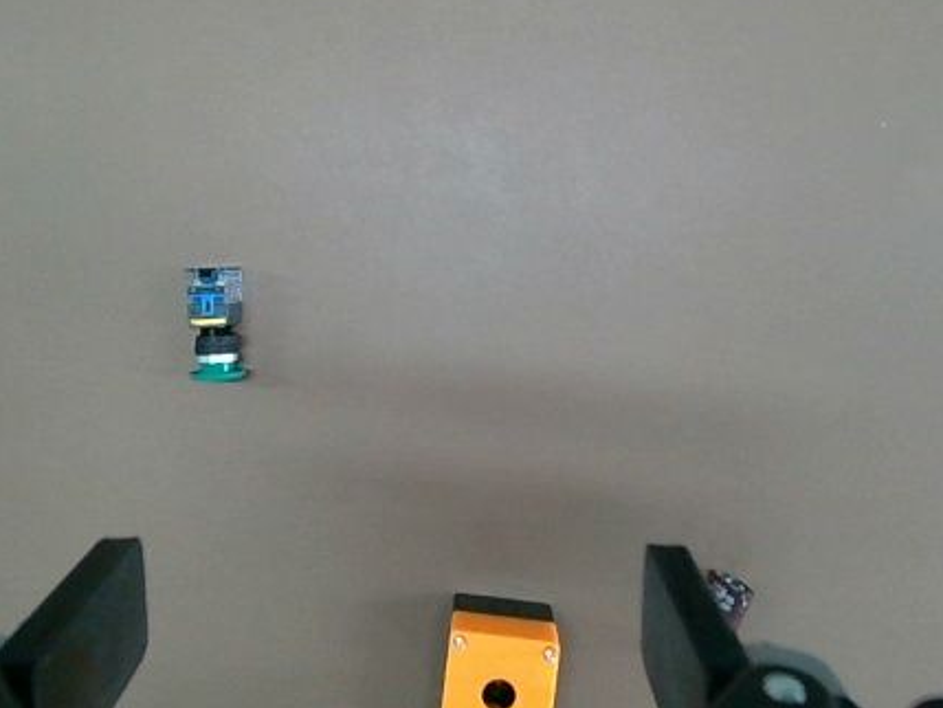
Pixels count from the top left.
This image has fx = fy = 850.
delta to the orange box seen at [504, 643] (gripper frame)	Right by 4 cm; down by 23 cm; forward by 36 cm
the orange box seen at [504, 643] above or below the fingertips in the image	Below
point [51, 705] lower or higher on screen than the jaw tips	Lower
